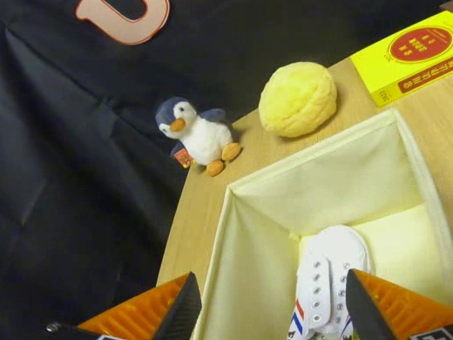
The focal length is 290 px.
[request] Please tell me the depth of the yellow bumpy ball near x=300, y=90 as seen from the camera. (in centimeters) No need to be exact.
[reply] It's roughly 50 cm from the lens.
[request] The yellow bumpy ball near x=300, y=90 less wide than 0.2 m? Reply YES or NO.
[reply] YES
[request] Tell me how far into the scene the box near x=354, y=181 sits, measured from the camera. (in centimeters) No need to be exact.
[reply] 28 cm from the camera.
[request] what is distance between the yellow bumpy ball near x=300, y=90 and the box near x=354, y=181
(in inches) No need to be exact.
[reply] Looks like 11 in.
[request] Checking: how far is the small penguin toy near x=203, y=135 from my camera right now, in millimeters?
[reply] 661 mm from the camera.
